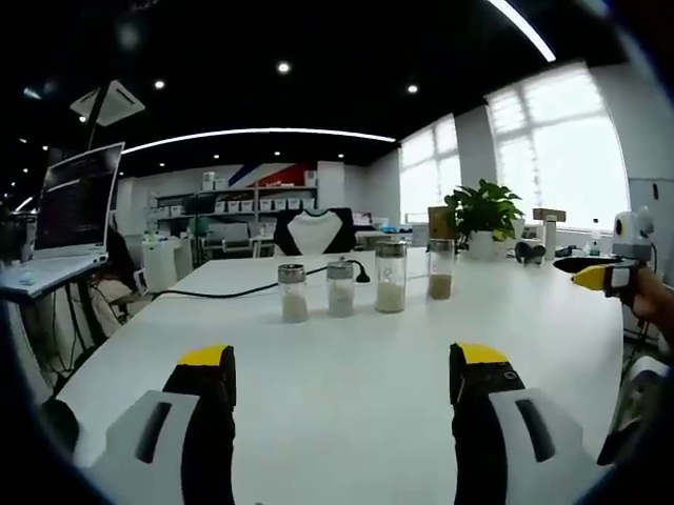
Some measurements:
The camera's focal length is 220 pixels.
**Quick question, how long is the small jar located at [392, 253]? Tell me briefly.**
close to 120 millimeters

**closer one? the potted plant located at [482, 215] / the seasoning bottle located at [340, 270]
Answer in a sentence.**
It's the seasoning bottle.

